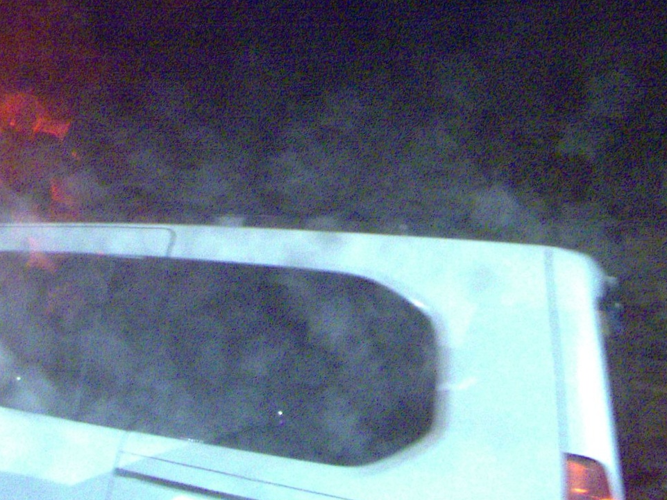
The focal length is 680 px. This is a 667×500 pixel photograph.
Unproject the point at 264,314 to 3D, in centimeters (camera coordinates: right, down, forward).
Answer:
(-19, 17, 183)

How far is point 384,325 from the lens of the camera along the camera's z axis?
1702mm

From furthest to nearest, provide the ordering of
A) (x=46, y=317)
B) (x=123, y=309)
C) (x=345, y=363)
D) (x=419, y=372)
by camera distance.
(x=46, y=317) > (x=123, y=309) > (x=345, y=363) > (x=419, y=372)

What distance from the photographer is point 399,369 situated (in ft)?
5.22

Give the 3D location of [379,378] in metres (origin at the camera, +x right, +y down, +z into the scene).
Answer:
(0.10, 0.30, 1.64)

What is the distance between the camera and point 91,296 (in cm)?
206

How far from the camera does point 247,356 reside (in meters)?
1.84

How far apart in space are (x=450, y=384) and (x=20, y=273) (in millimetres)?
1455

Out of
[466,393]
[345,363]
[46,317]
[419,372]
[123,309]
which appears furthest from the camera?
[46,317]

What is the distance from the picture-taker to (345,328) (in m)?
1.69

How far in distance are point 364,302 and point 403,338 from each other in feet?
0.43

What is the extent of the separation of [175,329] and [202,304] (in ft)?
0.38

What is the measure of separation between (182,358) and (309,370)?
401 millimetres

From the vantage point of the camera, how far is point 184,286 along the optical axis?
1938mm

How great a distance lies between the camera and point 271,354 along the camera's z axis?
1.76 meters

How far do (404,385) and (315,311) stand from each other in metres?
0.30

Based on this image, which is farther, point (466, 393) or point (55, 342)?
point (55, 342)

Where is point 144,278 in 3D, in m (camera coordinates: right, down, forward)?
(-0.57, 0.08, 2.00)

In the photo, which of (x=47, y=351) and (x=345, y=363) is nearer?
(x=345, y=363)

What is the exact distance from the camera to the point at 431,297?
5.41 feet

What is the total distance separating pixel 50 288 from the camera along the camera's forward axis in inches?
83.7

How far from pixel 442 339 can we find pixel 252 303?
539 millimetres

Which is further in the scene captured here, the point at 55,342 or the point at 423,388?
the point at 55,342
